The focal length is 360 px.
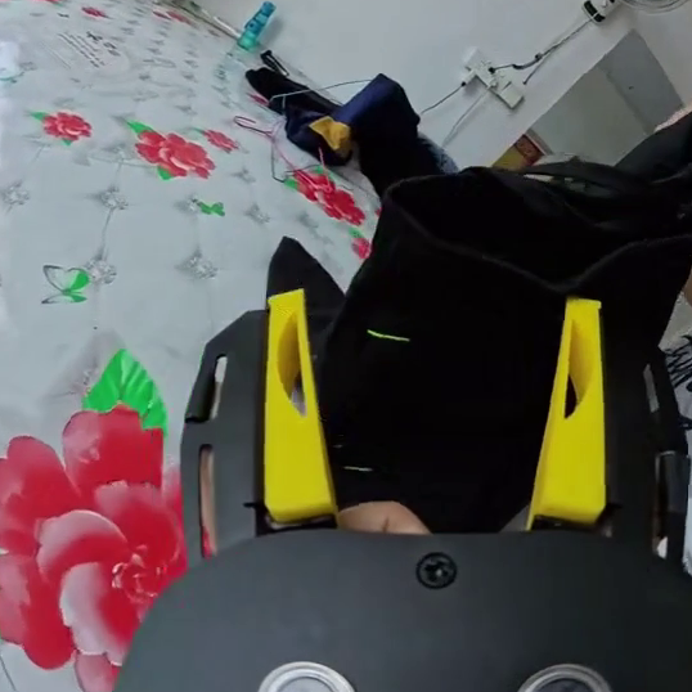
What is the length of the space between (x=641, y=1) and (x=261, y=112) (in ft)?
5.52

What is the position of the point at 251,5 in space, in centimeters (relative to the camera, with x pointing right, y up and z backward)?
(-54.5, 144.7, -116.3)

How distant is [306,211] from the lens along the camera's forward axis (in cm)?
62.6

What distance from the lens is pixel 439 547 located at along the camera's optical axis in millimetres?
53

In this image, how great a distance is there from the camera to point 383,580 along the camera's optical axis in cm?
5.1

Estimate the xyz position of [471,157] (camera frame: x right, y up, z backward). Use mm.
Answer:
(537, 852, -1418)

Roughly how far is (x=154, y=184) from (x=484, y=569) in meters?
0.50

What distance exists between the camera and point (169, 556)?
0.20m

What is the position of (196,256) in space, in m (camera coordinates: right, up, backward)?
(-0.169, 0.091, -0.384)

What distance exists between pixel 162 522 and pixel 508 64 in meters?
1.78

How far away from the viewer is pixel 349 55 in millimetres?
1251

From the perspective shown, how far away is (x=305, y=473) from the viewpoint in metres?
0.07

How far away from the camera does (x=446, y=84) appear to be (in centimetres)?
124.7

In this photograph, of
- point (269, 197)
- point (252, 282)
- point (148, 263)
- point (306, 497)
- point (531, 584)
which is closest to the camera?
point (531, 584)

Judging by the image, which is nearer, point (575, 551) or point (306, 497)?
point (575, 551)

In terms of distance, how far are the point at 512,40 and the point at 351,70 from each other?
72.5 centimetres

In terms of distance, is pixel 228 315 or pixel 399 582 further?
pixel 228 315

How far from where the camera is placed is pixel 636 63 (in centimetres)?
106.1

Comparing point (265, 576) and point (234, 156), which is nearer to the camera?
point (265, 576)

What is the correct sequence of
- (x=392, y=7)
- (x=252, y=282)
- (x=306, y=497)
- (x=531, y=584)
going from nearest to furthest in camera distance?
(x=531, y=584) → (x=306, y=497) → (x=252, y=282) → (x=392, y=7)

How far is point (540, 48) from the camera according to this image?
1.05m

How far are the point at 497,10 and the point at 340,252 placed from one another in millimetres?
1425

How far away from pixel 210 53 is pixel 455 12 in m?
1.01
